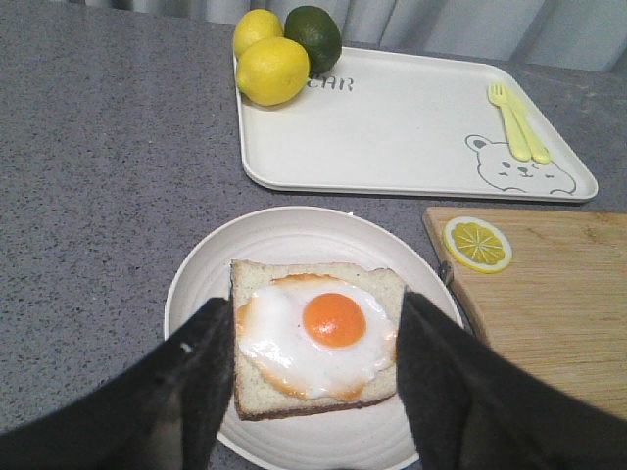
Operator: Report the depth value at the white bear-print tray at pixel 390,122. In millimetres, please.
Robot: 541 mm.
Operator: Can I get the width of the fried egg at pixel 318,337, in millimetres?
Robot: 89 mm.
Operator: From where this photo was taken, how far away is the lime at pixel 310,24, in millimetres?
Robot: 531 mm.
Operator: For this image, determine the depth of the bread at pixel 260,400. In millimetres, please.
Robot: 278 mm.
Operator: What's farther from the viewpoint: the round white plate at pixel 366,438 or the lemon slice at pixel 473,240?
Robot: The lemon slice.
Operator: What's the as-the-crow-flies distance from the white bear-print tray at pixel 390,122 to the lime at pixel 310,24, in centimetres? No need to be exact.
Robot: 14 cm.
